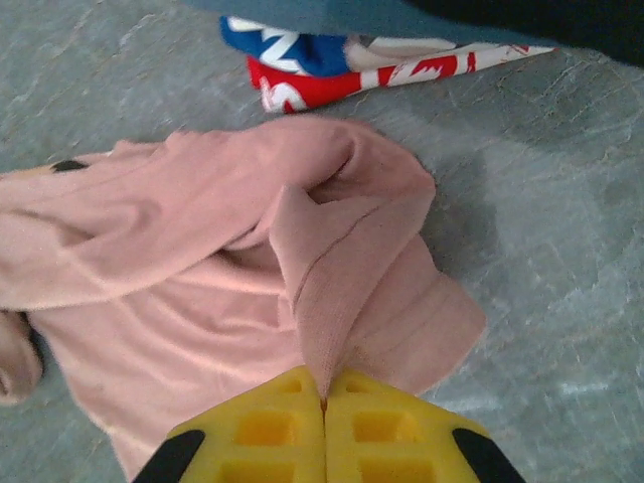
1. Give me the range from the camera to the spot at (569, 174). [inches] Round it. Write numbers in words.
nine inches
2. What's the z-distance of the spot at (69, 442) from the camera in inches? Round it. Write numbers in words.
fifteen inches
3. How far does the camera sit from the spot at (232, 303) in inches? Round it. Write numbers in words.
twelve inches
